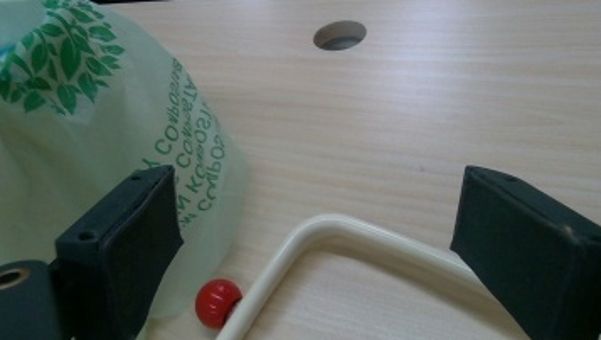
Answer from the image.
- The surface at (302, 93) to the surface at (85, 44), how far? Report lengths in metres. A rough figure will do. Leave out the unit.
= 0.18
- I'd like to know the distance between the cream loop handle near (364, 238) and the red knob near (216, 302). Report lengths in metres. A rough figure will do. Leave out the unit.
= 0.09
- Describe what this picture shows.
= Two dark gripper fingers reach over a light wood-grain surface with a pale green leaf-printed bag, a shiny red ball-like object and a curved cream-coloured rim or tube.
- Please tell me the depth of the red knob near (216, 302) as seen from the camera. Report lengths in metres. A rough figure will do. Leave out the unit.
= 0.18
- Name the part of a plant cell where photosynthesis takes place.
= The chloroplast
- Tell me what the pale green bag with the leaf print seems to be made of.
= Thin, translucent plastic-like film
